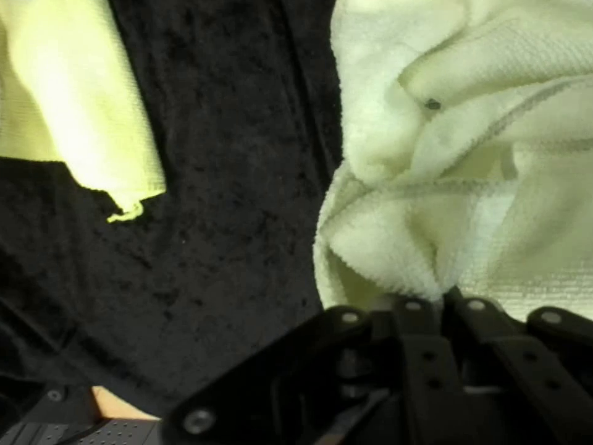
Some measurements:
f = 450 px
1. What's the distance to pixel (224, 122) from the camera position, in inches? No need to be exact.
9 inches, roughly.
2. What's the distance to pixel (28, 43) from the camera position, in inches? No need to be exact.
8 inches, roughly.
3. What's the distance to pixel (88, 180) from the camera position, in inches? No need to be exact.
9 inches, roughly.
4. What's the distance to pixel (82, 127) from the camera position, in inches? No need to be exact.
8 inches, roughly.
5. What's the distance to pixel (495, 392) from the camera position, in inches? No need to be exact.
4 inches, roughly.
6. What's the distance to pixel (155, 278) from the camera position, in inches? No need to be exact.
11 inches, roughly.
